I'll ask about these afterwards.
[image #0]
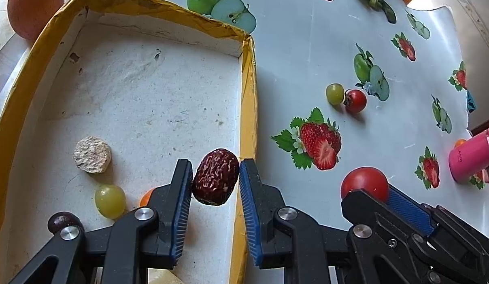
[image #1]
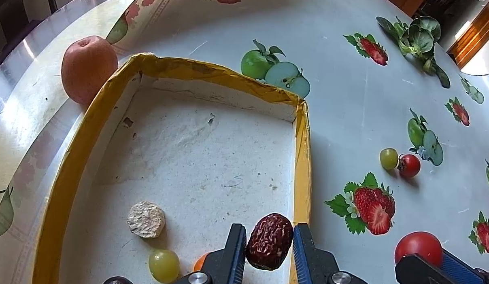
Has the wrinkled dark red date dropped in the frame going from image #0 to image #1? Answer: yes
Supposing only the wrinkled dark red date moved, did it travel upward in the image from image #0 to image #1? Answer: no
